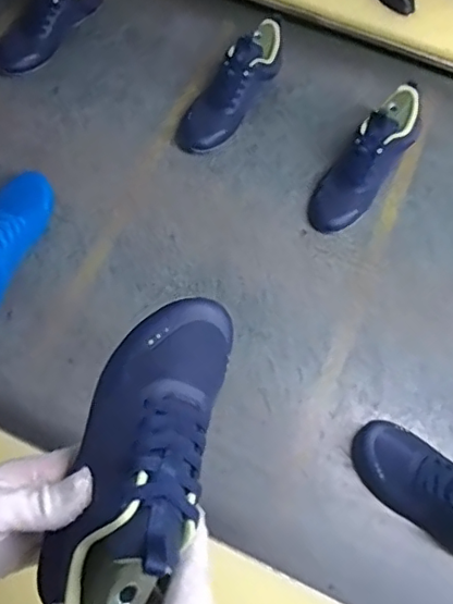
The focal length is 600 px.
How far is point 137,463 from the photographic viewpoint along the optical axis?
0.36 m

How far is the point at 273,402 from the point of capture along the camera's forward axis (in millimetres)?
767

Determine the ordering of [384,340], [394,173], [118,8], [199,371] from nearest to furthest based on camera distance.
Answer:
[199,371] < [384,340] < [394,173] < [118,8]

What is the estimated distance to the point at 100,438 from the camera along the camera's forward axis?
15.34 inches

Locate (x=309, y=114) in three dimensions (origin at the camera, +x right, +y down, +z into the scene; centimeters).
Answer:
(13.1, -29.4, 93.7)

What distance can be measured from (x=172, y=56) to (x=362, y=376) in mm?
580

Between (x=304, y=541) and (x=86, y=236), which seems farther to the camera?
(x=86, y=236)

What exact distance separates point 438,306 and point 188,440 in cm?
53.7

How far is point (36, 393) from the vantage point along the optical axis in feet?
2.37

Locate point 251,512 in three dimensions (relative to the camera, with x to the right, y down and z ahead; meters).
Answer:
(0.028, 0.240, 0.707)

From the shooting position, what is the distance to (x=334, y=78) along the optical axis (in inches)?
37.79

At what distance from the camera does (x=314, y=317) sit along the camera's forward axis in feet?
2.67

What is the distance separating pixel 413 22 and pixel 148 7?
440 millimetres

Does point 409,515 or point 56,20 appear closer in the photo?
point 409,515

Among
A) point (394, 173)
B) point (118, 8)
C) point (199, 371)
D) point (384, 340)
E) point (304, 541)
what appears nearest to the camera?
point (199, 371)

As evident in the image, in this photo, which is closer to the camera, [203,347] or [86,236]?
[203,347]

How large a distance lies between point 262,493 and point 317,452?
3.20 inches

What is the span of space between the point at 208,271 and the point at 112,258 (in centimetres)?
13.2

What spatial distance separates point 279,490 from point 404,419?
18.0 cm

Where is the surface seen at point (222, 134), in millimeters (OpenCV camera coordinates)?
(-6, -248, 881)

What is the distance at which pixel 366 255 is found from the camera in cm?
85.2

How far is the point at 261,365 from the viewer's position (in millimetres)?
782

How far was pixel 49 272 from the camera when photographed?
2.657 ft
